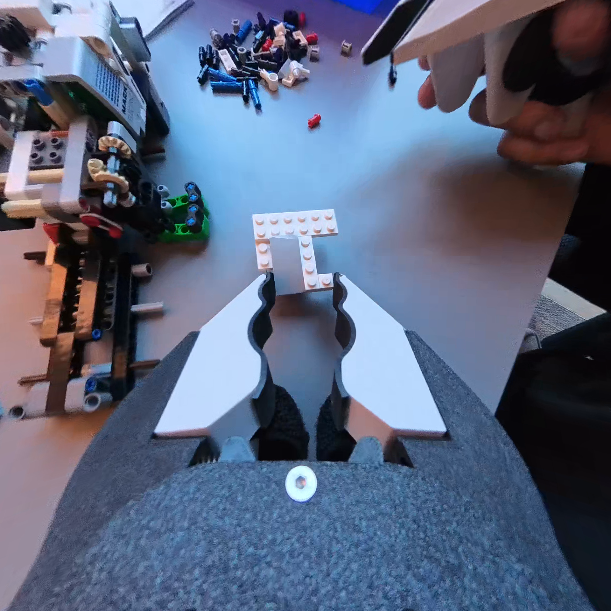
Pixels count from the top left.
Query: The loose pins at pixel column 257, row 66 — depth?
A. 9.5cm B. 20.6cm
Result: B
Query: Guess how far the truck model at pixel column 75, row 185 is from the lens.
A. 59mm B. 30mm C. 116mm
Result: C
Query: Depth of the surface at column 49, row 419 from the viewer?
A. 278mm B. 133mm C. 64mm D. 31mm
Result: B
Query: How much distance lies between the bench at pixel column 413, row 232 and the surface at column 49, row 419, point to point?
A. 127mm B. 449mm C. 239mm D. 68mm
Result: C
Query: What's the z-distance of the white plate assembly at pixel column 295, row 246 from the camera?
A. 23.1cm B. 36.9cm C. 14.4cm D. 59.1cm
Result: C
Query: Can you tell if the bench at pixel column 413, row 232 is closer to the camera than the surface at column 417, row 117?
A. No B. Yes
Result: B
